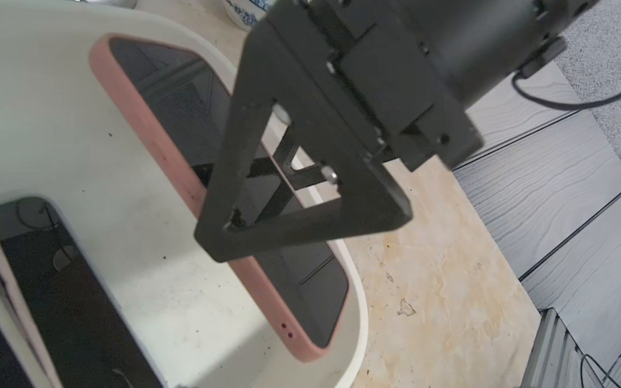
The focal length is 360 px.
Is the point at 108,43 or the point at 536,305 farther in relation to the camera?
the point at 536,305

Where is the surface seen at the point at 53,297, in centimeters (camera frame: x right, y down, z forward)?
(-14.2, 5.4, 21.7)

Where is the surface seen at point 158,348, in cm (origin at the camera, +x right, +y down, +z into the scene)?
(-9.6, 9.4, 24.5)

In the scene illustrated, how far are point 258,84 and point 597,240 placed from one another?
26.14 inches

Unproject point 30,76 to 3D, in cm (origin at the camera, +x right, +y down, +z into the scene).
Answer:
(-18.6, -7.4, 26.3)

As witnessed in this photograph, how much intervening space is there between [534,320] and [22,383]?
646 mm

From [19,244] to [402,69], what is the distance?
0.759ft

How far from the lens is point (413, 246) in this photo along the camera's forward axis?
459mm

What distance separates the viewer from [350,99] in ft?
0.334

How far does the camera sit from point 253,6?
39.0 centimetres

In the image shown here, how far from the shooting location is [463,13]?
3.96 inches

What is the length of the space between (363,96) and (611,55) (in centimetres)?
61.2

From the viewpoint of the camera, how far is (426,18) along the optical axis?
0.337 feet

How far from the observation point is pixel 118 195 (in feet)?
0.895

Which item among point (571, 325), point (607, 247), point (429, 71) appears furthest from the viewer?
point (571, 325)

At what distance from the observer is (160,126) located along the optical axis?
0.155 meters

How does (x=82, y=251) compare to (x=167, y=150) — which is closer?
(x=167, y=150)

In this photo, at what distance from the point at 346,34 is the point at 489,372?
47.4 cm

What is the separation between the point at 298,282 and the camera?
0.183 metres

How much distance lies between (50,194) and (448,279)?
0.429m

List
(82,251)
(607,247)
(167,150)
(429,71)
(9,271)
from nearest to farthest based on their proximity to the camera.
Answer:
1. (429,71)
2. (167,150)
3. (9,271)
4. (82,251)
5. (607,247)

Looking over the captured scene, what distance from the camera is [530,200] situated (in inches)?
23.22
